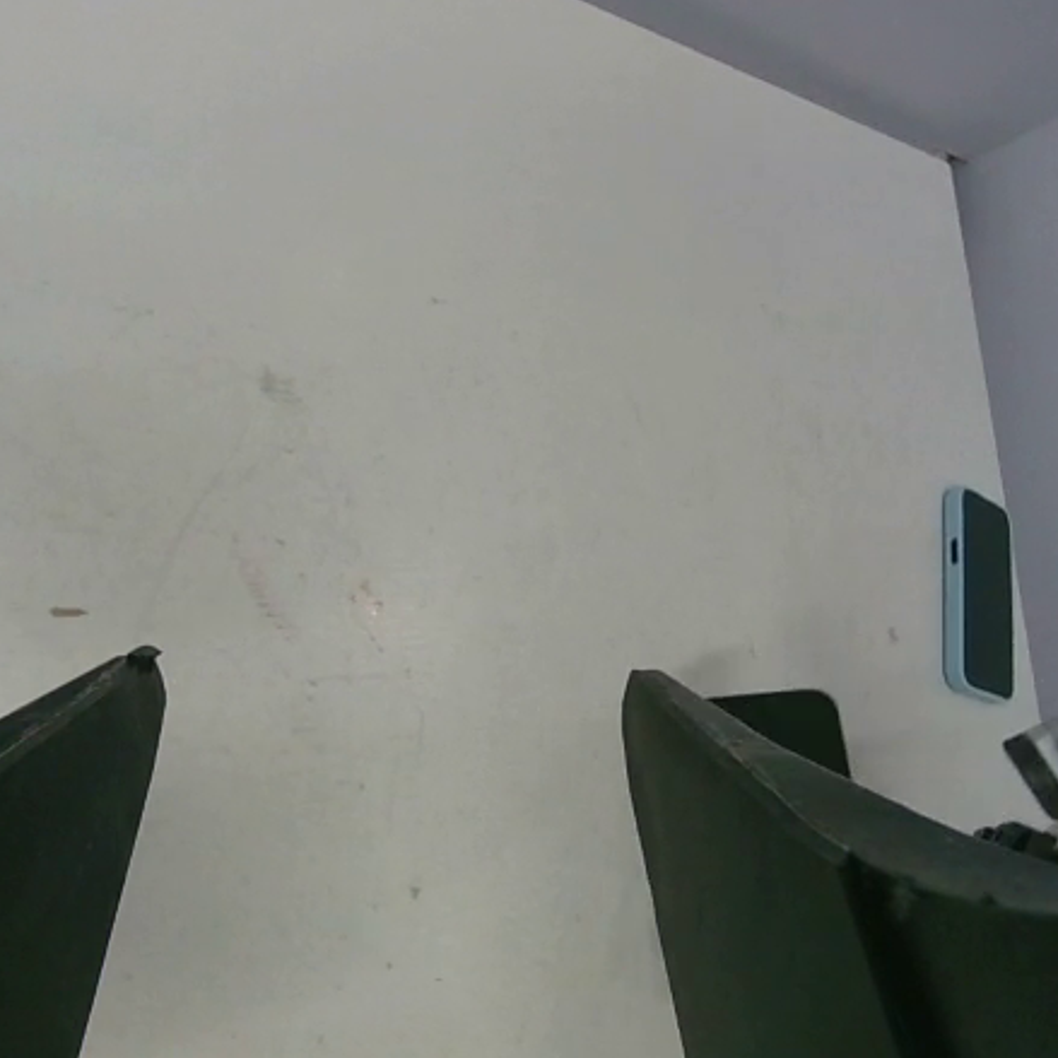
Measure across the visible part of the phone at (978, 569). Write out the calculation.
Physical size: about 15.0 cm
Endpoints: (978, 495), (978, 697)
Apparent size = 697 - 495 = 202 px
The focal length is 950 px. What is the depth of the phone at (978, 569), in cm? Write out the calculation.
Distance from the camera = focal length * physical size / apparent size = 950 * 15.0 / 202 = 70.5 cm
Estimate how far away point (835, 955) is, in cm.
7.4
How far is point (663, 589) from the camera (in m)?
0.511
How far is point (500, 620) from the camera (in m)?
0.448
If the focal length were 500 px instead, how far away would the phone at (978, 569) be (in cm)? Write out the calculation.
Distance from the camera = focal length * physical size / apparent size = 500 * 15.0 / 202 = 37.1 cm
